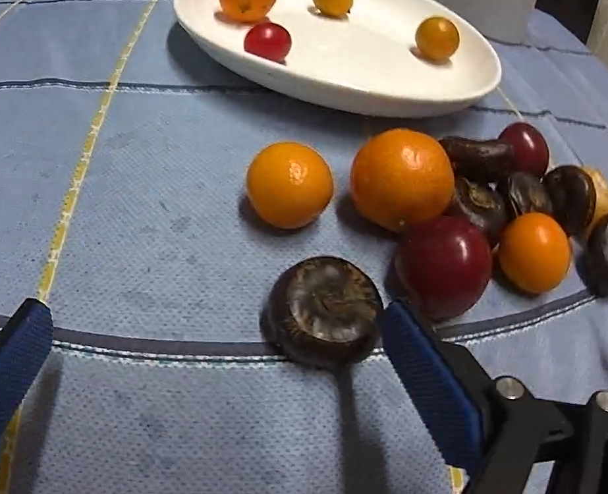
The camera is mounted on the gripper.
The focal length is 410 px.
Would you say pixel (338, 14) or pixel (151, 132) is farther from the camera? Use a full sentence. Of pixel (338, 14) and pixel (151, 132), the one farther from the camera is pixel (338, 14).
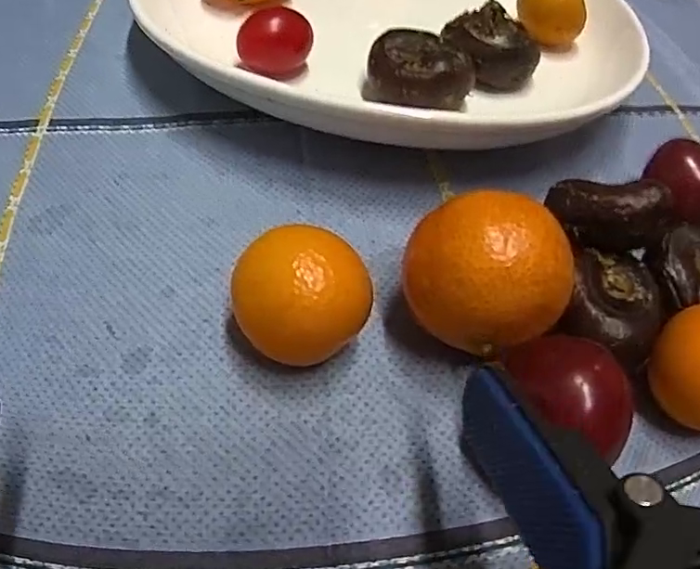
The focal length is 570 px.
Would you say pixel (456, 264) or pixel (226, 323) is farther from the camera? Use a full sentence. Of pixel (456, 264) and pixel (226, 323), the one farther from the camera is pixel (226, 323).
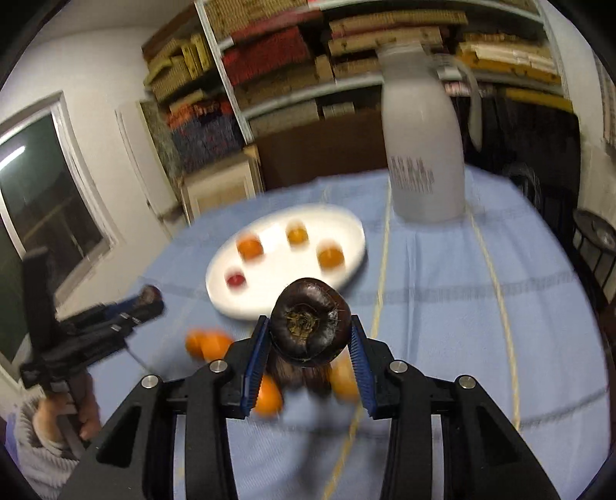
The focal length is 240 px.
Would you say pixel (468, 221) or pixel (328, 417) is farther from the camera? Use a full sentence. Of pixel (468, 221) and pixel (328, 417), the one farther from the camera is pixel (468, 221).
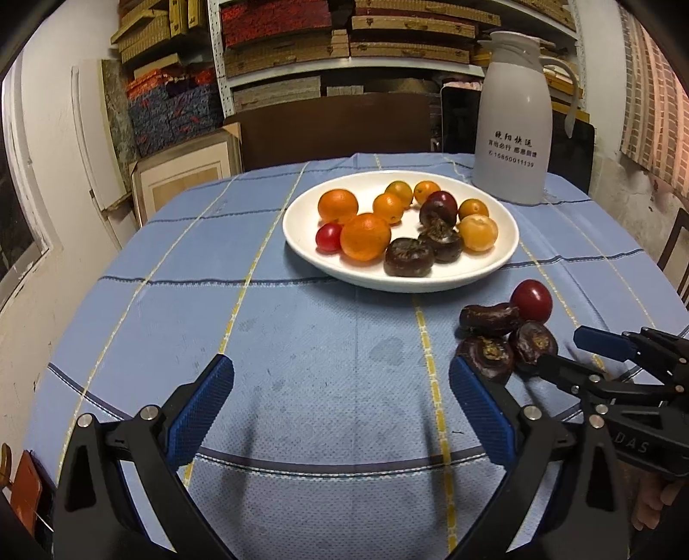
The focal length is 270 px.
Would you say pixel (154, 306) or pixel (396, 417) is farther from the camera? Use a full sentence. Of pixel (154, 306) and pixel (396, 417), the one farther from the camera is pixel (154, 306).
